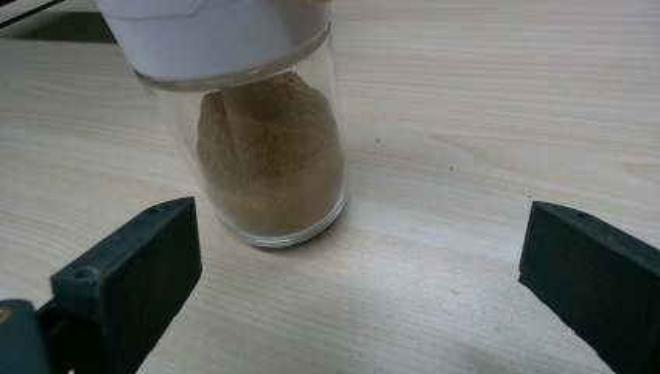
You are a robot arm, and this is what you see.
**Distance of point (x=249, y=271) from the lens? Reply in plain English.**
About 17.9 centimetres from the camera.

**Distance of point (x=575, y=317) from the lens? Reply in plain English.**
About 7.8 centimetres from the camera.

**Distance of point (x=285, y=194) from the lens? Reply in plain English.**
About 15.4 centimetres from the camera.

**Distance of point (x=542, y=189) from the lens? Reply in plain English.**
About 19.2 centimetres from the camera.

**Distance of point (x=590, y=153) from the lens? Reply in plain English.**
About 20.7 centimetres from the camera.

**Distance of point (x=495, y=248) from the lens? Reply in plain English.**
About 17.0 centimetres from the camera.

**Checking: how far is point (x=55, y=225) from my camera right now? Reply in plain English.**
Somewhere near 21.8 centimetres.

